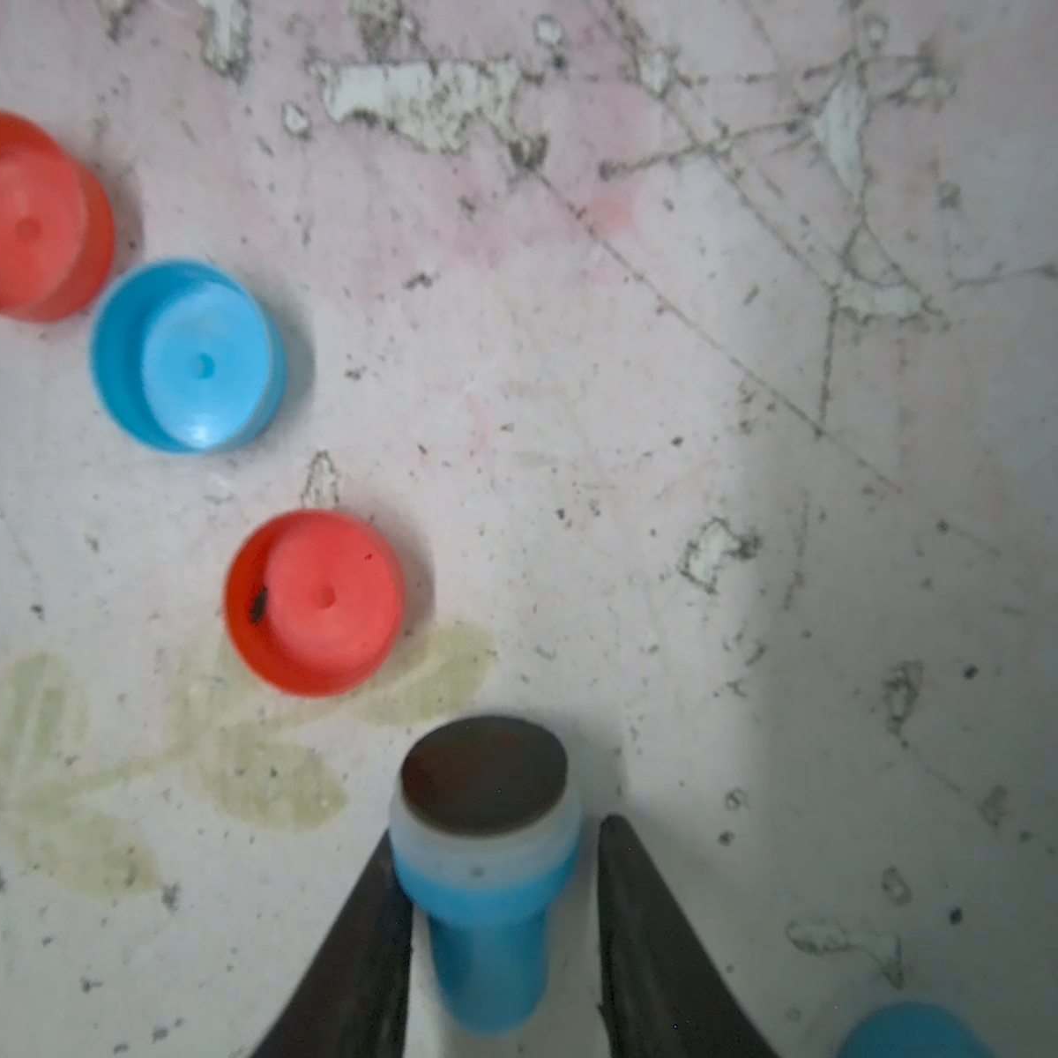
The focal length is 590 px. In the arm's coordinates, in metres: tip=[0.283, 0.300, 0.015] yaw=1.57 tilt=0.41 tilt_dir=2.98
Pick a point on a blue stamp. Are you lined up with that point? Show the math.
Blue stamp: pixel (488, 878)
Spot straight below the gripper: (504, 854)
Gap right in the picture ≈ -0.004 m
Gap up in the picture ≈ 0.010 m, after correcting for the viewing angle (in raw pixels, the point is below the landing spot)
Picture right, in the arm's axes = (cos(yaw), sin(yaw)) = (cos(1.57), sin(1.57)) = (0.001, 1.000)
Picture up, in the arm's axes = (-sin(yaw), cos(yaw)) = (-1.000, 0.001)
Move = gap right × picture right + gap up × picture up = -0.004 × (0.001, 1.000) + 0.010 × (-1.000, 0.001) = (-0.010, -0.004) m
Target = tip + move = (0.283, 0.300) + (-0.010, -0.004) = (0.273, 0.296) m
Distance to move = √((-0.010)² + (-0.004)²) = 0.011 m
Lined up (within 0.02 m)? 0.011 < 0.02, so yes
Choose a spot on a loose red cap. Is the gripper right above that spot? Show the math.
Loose red cap: pixel (316, 601)
Spot straight below the gripper: (504, 854)
Gap right in the picture ≈ -0.030 m
Gap up in the picture ≈ 0.038 m
Picture right, in the arm's axes = (cos(yaw), sin(yaw)) = (cos(1.57), sin(1.57)) = (0.001, 1.000)
Picture up, in the arm's axes = (-sin(yaw), cos(yaw)) = (-1.000, 0.001)
Move = gap right × picture right + gap up × picture up = -0.030 × (0.001, 1.000) + 0.038 × (-1.000, 0.001) = (-0.038, -0.030) m
Target = tip + move = (0.283, 0.300) + (-0.038, -0.030) = (0.245, 0.270) m
Distance to move = √((-0.038)² + (-0.030)²) = 0.048 m
Lined up (within 0.02 m)? 0.048 ≥ 0.02, so no
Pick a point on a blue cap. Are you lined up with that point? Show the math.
Blue cap: pixel (190, 355)
Spot straight below the gripper: (504, 854)
Gap right in the picture ≈ -0.049 m
Gap up in the picture ≈ 0.073 m
Picture right, in the arm's axes = (cos(yaw), sin(yaw)) = (cos(1.57), sin(1.57)) = (0.001, 1.000)
Picture up, in the arm's axes = (-sin(yaw), cos(yaw)) = (-1.000, 0.001)
Move = gap right × picture right + gap up × picture up = -0.049 × (0.001, 1.000) + 0.073 × (-1.000, 0.001) = (-0.073, -0.049) m
Target = tip + move = (0.283, 0.300) + (-0.073, -0.049) = (0.210, 0.251) m
Distance to move = √((-0.073)² + (-0.049)²) = 0.088 m
Lined up (within 0.02 m)? 0.088 ≥ 0.02, so no
